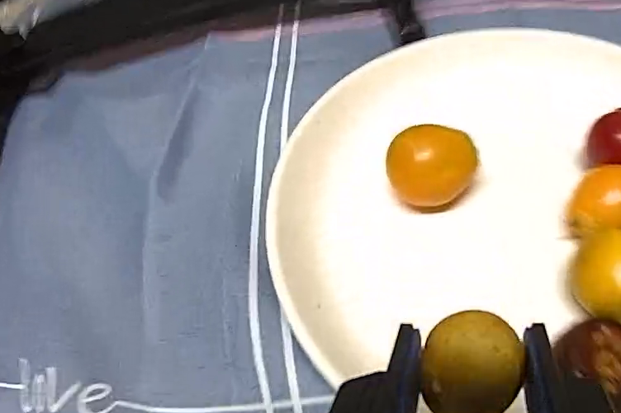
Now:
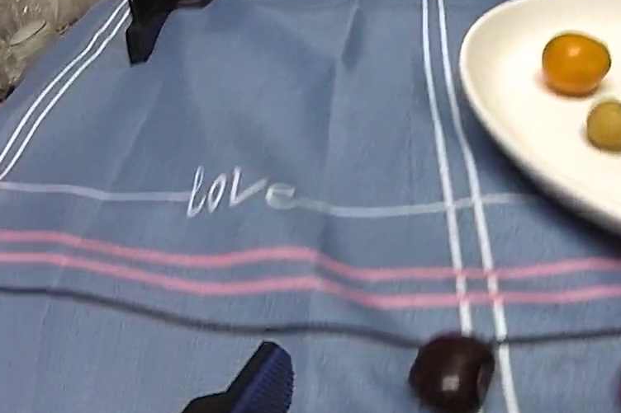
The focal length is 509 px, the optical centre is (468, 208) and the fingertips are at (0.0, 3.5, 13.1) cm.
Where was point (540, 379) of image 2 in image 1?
out of view
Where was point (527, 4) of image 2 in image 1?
[376, 72]
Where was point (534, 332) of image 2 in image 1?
out of view
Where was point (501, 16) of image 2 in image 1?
[340, 99]
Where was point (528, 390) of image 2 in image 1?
out of view
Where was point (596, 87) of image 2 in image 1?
[464, 191]
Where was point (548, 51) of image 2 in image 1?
[393, 155]
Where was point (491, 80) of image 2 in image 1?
[307, 216]
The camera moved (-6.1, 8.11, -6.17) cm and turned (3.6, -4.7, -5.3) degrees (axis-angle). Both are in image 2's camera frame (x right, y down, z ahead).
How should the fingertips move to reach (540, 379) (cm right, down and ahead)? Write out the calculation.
Same point in image 1: out of view, so can't triangulate
Estimated depth ≈ 18.5 cm
Right of the camera ≈ 2.8 cm
Down from the camera ≈ 6.6 cm
From the fingertips = (right, down, depth) - fingertips = (2.8, 6.6, 18.5) - (0.0, 3.5, 13.1) = (2.8, 3.1, 5.4) cm
Between the fingers? no
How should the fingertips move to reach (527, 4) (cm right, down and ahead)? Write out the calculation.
Same point in image 1: (376, 72)
Lens distortion: too large to triangulate
Estimated depth ≈ 32.9 cm
Right of the camera ≈ 4.1 cm
Down from the camera ≈ -14.0 cm
From the fingertips = (right, down, depth) - fingertips = (4.1, -14.0, 32.9) - (0.0, 3.5, 13.1) = (4.1, -17.5, 19.8) cm
Between the fingers? no
